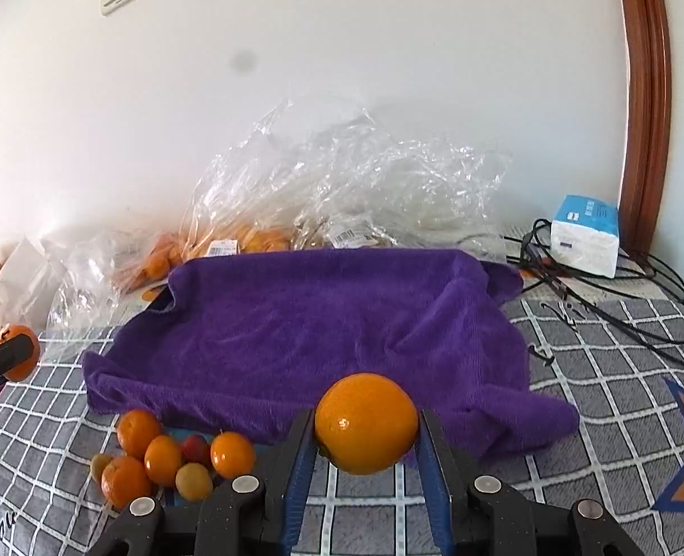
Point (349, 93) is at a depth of 43 cm.
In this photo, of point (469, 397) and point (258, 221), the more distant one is point (258, 221).
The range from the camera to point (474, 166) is 36 cm.
